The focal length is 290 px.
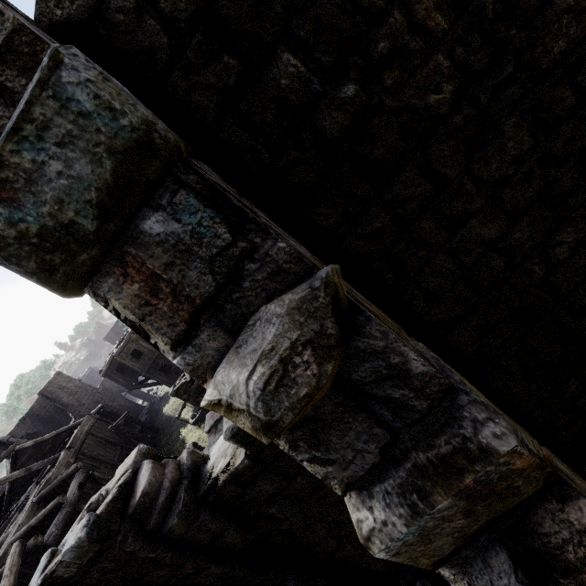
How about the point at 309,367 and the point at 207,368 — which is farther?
the point at 207,368

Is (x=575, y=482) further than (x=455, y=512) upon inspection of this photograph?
Yes

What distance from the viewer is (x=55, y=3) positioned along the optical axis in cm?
187

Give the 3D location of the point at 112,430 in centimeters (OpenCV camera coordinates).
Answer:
(-1201, 915, 1945)

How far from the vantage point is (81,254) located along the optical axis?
1.19m

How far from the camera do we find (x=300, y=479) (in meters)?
4.12

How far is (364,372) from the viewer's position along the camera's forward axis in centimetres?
126

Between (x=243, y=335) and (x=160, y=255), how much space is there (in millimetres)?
490

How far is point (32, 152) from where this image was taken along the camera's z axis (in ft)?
3.41

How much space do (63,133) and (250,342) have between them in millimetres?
1002

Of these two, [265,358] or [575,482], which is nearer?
[265,358]

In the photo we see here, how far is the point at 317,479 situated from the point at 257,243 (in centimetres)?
416

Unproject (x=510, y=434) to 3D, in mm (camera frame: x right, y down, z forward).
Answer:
(822, 535, 1107)

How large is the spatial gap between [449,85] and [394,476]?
9.75ft

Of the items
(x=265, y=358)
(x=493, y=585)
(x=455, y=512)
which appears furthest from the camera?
(x=493, y=585)

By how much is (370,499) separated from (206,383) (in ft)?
2.95

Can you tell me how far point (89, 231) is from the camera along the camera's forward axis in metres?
1.17

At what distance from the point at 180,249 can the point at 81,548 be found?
4185mm

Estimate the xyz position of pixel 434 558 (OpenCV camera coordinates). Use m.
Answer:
(0.63, 1.19, 1.31)

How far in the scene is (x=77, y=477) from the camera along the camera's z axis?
14.9 metres

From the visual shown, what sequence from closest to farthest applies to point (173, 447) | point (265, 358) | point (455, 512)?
point (265, 358), point (455, 512), point (173, 447)

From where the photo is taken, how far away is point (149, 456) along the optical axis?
14.9 feet

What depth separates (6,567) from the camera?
33.7 ft
